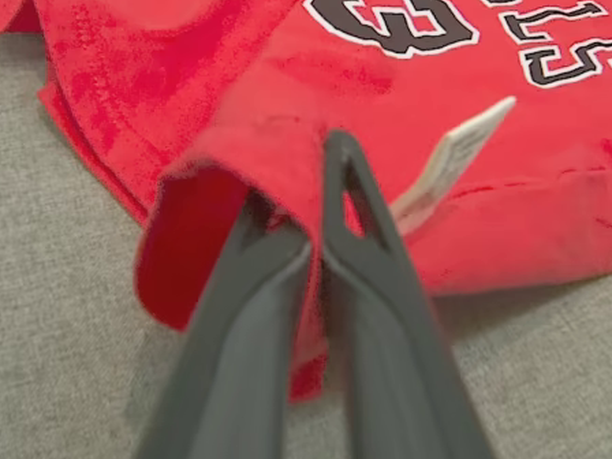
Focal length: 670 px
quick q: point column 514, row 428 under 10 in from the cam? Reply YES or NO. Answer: YES
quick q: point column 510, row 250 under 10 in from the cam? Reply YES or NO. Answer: YES
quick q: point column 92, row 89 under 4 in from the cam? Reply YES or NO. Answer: NO
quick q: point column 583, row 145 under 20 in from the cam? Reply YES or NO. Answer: YES
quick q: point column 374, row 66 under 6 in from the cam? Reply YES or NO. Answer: NO
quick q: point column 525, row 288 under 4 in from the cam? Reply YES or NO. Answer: NO
